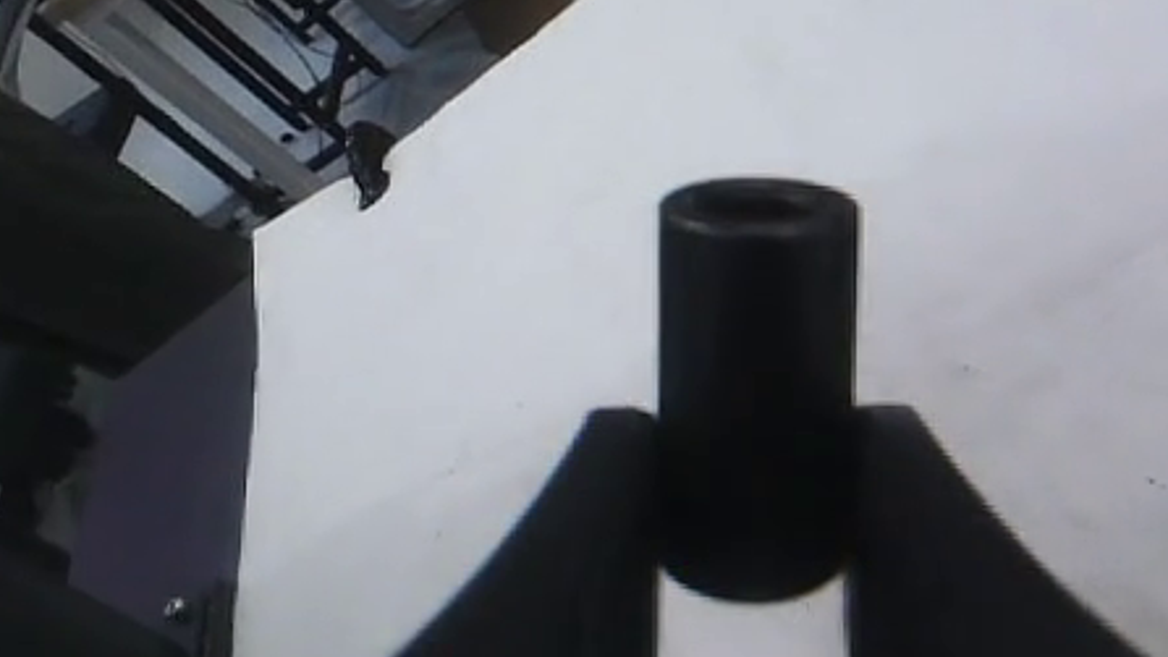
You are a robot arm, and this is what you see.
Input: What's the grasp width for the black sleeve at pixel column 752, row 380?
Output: 1.7 centimeters.
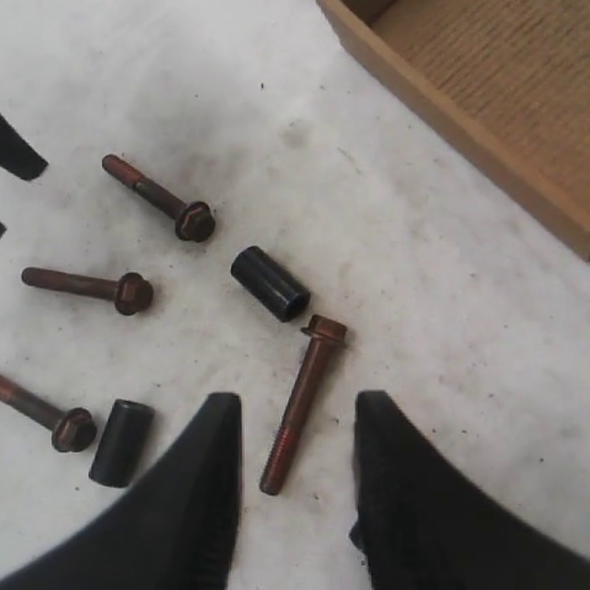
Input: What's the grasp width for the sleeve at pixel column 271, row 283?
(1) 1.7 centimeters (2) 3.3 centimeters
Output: 1
